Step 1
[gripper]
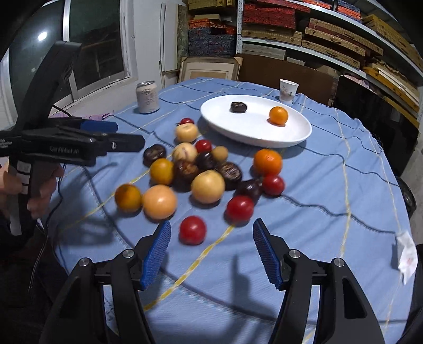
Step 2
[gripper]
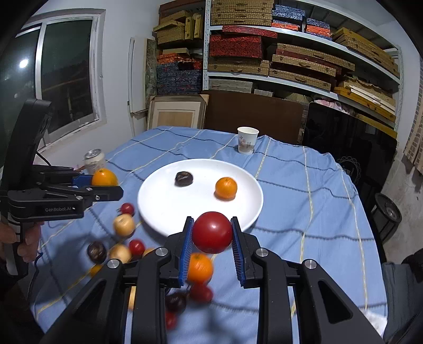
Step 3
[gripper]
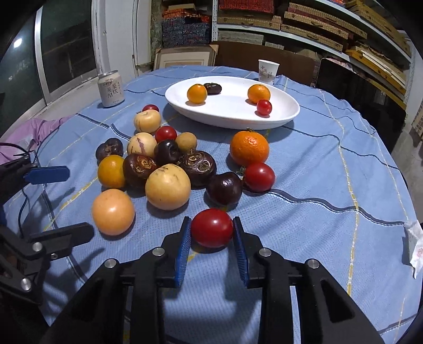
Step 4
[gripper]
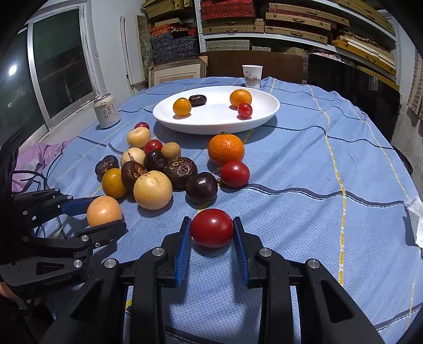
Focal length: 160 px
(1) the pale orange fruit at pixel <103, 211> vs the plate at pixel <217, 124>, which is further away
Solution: plate
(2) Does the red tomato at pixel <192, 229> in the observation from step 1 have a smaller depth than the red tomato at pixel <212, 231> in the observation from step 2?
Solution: No.
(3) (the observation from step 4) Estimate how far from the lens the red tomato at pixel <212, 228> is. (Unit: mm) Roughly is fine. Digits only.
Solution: 106
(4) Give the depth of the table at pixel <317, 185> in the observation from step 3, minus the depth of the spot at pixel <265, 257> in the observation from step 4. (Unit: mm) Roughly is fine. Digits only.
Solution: 97
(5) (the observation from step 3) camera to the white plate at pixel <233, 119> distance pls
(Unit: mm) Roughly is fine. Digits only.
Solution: 193
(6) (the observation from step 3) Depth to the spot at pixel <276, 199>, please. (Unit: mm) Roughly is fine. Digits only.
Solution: 155
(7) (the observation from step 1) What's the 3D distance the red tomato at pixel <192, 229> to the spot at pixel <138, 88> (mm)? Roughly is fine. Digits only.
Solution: 407
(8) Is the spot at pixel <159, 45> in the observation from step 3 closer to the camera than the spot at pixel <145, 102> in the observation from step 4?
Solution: No.
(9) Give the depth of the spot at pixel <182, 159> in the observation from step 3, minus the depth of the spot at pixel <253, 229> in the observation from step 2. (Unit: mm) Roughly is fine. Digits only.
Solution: -127
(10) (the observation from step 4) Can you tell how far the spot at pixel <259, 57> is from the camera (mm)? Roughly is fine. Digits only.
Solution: 1010
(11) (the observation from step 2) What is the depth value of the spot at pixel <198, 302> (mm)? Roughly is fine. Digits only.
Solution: 171
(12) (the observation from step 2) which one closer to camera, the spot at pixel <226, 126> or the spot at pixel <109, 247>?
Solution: spot at pixel <109, 247>
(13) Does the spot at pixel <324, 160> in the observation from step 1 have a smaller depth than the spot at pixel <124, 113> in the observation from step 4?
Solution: Yes.
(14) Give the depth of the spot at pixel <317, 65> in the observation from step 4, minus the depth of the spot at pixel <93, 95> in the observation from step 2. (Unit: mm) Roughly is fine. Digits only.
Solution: -194
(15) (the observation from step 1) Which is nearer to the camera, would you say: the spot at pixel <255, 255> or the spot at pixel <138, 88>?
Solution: spot at pixel <255, 255>
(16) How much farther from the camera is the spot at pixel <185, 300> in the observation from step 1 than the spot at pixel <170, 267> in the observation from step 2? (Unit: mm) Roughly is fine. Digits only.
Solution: 52
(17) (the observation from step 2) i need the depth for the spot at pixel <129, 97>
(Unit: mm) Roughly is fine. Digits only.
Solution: 1289
